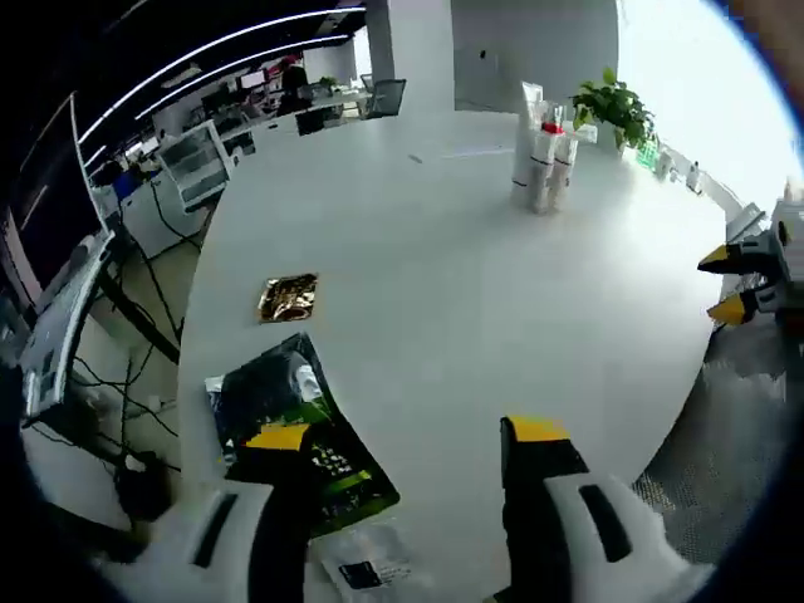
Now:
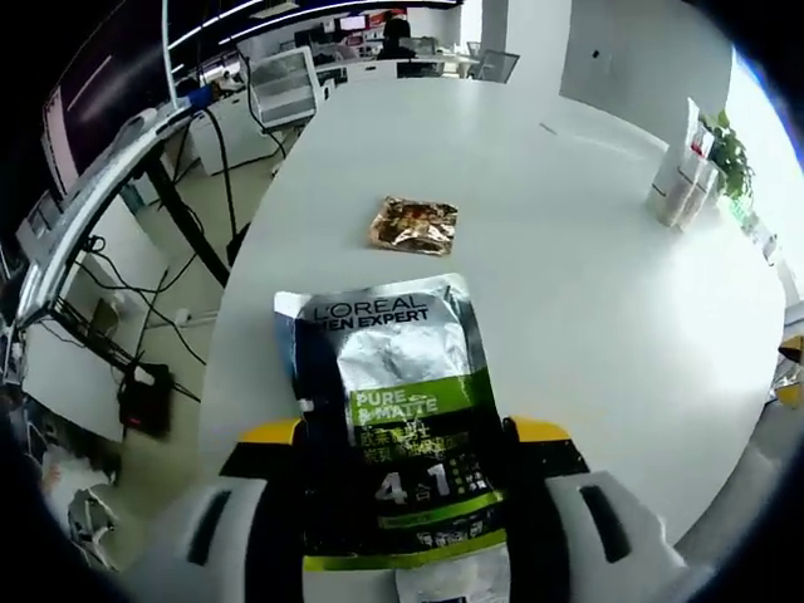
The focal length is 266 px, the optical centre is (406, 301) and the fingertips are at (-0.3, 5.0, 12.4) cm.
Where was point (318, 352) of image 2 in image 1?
[236, 412]
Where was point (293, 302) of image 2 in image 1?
[216, 383]
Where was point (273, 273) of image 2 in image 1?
[203, 358]
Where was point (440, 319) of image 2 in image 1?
[297, 366]
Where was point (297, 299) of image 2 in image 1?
[217, 380]
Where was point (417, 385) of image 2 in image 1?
[291, 411]
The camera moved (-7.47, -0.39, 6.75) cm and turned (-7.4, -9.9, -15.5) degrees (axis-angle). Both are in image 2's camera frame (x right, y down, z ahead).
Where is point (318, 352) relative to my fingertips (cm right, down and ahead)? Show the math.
Match in image 1: (236, 412)
Lens distortion: too large to triangulate
Estimated depth ~ 13.9 cm
Right of the camera ~ -4.8 cm
Down from the camera ~ 2.8 cm
From the fingertips = (right, down, depth) - fingertips = (-4.8, 2.8, 13.9) - (-0.3, 5.0, 12.4) = (-4.5, -2.2, 1.5) cm
Is that point where the fingertips would close? no
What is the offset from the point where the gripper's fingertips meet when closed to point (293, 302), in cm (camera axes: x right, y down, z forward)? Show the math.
Match in image 1: (216, 383)
Lens distortion: too large to triangulate
Estimated depth ~ 16.1 cm
Right of the camera ~ -7.3 cm
Down from the camera ~ 0.0 cm
From the fingertips = (right, down, depth) - fingertips = (-7.3, 0.0, 16.1) - (-0.3, 5.0, 12.4) = (-7.0, -5.0, 3.7) cm
Is that point where the fingertips would close? no
